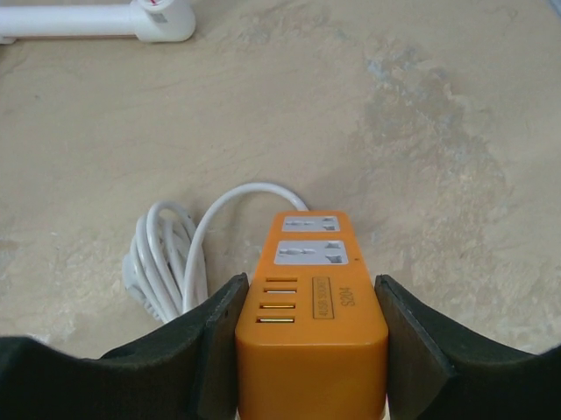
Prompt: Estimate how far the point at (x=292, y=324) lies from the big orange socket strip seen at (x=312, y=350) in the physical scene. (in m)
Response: 0.012 m

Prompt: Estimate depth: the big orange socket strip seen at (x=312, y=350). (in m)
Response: 0.100 m

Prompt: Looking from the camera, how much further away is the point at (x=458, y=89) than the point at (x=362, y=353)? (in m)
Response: 0.195 m

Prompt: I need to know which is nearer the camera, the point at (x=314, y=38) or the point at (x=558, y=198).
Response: The point at (x=558, y=198)

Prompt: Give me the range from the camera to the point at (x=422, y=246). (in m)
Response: 0.273 m

